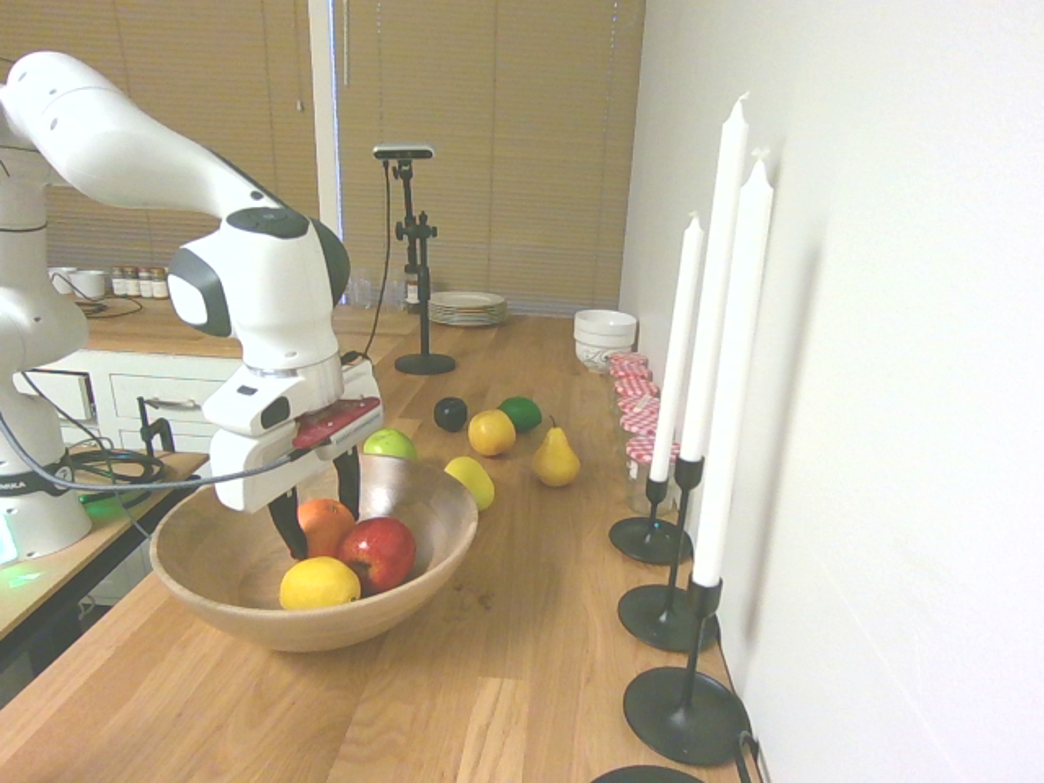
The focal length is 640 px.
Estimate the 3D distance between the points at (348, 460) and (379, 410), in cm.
6.5
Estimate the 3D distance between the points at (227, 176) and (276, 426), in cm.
31.3
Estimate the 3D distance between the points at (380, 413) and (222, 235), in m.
0.254
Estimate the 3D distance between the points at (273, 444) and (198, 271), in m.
0.168
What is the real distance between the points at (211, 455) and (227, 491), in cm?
3.5
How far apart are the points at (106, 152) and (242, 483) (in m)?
0.380
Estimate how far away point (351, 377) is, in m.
0.665
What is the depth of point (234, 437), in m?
0.556
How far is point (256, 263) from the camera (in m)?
0.531
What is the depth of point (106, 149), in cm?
64.8
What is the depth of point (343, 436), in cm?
66.8
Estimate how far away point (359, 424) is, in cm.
68.7
